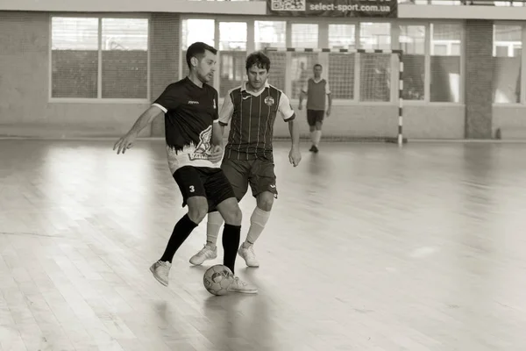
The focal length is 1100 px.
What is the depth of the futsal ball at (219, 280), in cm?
765.2
